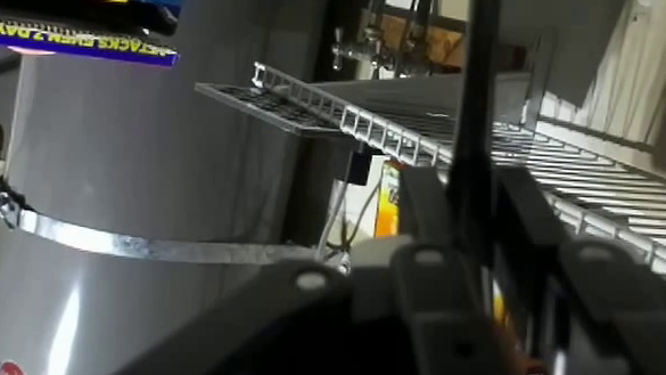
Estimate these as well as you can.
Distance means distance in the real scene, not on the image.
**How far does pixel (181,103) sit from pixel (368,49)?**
0.31 meters

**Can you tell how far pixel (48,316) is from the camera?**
1.31 meters

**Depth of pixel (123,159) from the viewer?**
1.26 meters

